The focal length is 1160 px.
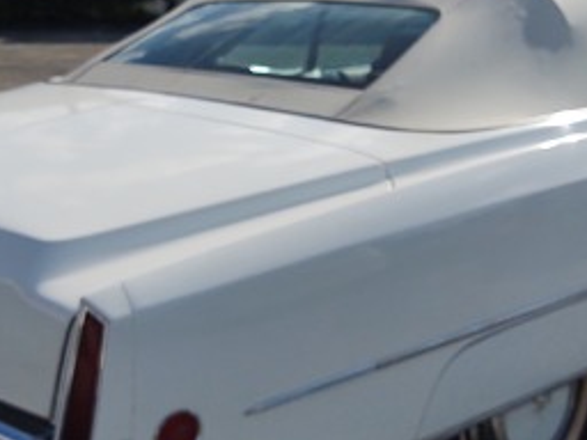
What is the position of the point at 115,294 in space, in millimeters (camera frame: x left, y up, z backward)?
(302, -128, -1992)

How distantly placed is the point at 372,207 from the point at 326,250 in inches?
7.1

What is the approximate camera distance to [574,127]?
285cm

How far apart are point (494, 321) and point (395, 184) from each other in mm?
372

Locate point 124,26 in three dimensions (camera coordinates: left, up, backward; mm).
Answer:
(2840, 3272, -19921)

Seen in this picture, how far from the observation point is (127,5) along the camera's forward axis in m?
20.4

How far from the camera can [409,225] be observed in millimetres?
2363

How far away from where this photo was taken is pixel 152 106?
123 inches

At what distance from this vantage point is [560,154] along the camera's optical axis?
8.94 feet

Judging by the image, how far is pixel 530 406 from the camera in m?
2.84

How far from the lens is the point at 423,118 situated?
2775 mm

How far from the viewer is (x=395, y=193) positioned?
241 centimetres

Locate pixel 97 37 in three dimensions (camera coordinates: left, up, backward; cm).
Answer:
(298, 277, -1795)

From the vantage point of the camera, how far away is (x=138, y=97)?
3274mm
